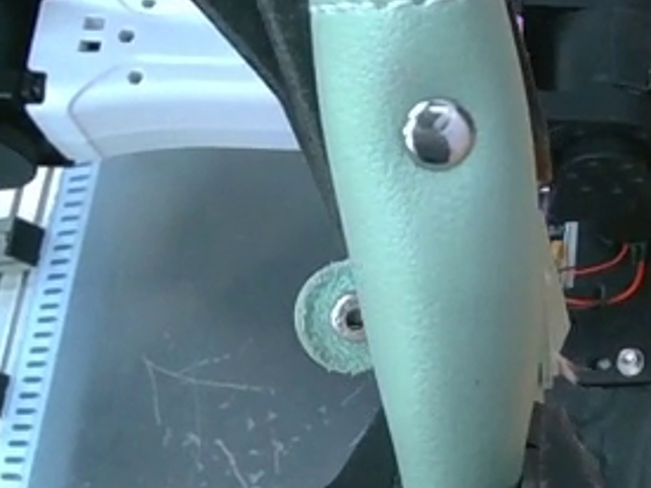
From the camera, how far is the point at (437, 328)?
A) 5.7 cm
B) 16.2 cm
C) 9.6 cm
C
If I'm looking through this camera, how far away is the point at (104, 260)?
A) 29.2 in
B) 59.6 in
A
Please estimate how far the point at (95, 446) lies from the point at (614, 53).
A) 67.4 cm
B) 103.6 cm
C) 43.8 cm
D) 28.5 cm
C
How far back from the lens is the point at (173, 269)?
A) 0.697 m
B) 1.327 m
A
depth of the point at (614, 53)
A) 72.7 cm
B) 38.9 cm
B
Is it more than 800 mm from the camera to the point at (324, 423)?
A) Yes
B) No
B
